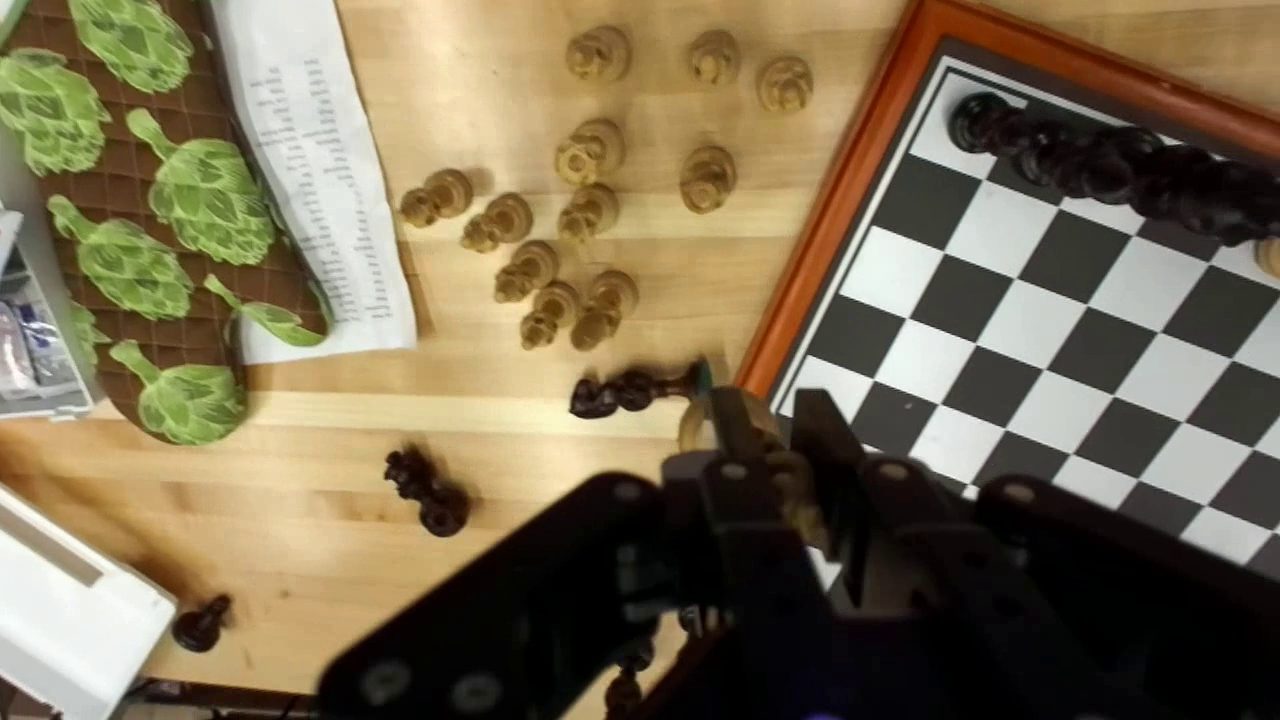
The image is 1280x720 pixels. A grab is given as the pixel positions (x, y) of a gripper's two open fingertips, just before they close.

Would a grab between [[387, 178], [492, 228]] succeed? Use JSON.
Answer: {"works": false, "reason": "blocked"}

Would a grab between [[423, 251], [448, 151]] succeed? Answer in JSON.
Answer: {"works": true}

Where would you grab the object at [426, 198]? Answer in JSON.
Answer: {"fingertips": [[394, 224], [477, 176]]}

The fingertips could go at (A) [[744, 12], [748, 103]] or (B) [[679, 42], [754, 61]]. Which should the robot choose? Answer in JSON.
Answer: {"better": "B", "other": "blocked"}

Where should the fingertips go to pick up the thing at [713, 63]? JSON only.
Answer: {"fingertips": [[713, 13], [714, 104]]}

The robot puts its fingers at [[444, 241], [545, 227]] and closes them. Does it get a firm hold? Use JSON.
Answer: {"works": true}

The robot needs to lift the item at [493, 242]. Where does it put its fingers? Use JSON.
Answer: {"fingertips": [[451, 236], [536, 223]]}

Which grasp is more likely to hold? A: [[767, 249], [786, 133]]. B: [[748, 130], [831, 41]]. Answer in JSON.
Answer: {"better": "B", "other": "misses"}

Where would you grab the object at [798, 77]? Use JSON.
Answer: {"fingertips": [[750, 108], [831, 67]]}

